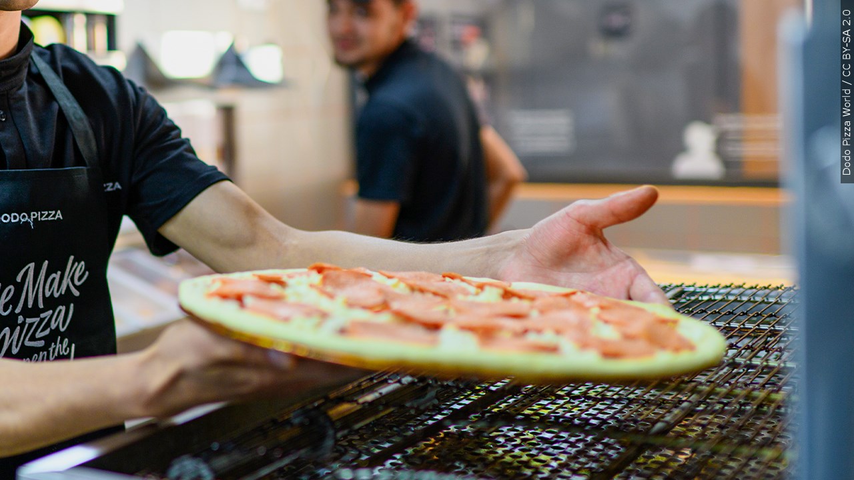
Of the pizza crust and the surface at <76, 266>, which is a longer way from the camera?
surface at <76, 266>
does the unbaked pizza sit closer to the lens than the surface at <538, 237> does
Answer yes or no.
yes
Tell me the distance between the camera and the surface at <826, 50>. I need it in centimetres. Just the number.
66.4
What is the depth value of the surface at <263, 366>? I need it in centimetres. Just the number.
83.6
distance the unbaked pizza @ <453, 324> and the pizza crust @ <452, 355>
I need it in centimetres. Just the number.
5.0
